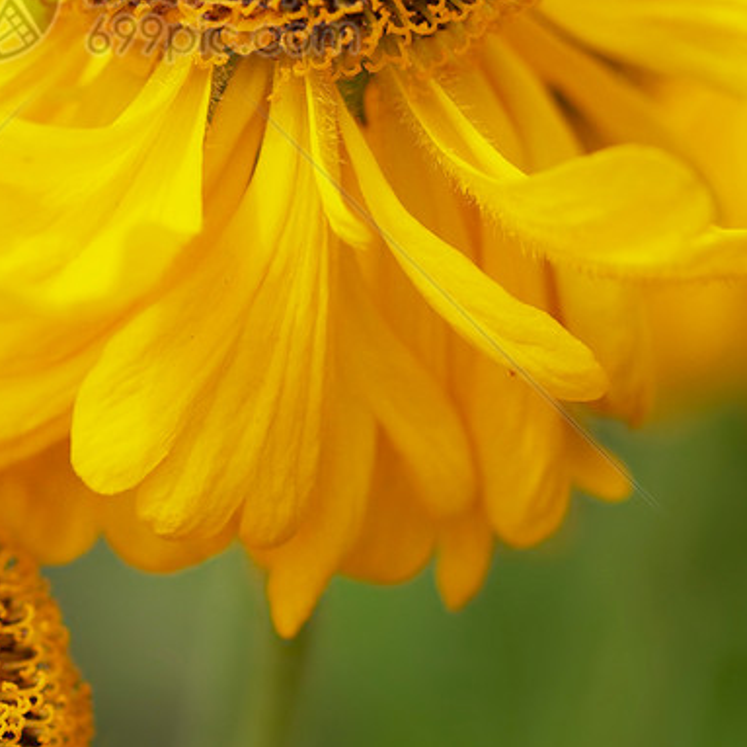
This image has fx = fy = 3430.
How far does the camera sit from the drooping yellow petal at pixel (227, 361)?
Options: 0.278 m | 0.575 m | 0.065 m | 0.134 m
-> 0.134 m
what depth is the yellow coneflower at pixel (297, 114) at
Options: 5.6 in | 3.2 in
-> 5.6 in
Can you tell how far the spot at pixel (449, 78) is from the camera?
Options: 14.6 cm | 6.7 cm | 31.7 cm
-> 14.6 cm
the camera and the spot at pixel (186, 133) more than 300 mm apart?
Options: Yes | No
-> No
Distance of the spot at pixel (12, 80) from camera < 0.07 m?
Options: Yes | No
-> No
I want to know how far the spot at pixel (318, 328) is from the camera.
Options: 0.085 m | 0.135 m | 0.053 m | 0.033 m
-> 0.135 m
